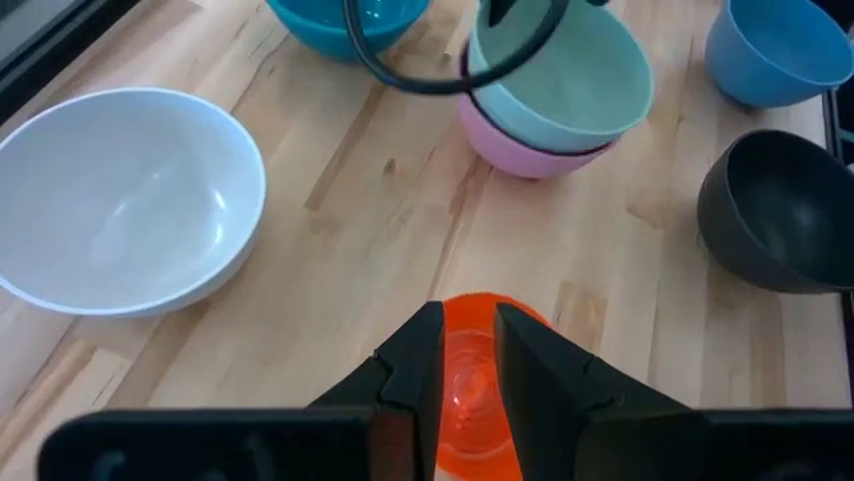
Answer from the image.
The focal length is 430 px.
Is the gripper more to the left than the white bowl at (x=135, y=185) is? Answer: No
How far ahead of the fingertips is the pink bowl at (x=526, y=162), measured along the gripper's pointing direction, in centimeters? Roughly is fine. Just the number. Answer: 24
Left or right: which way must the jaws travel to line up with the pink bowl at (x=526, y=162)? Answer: right
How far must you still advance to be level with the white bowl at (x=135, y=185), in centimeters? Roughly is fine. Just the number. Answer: 21
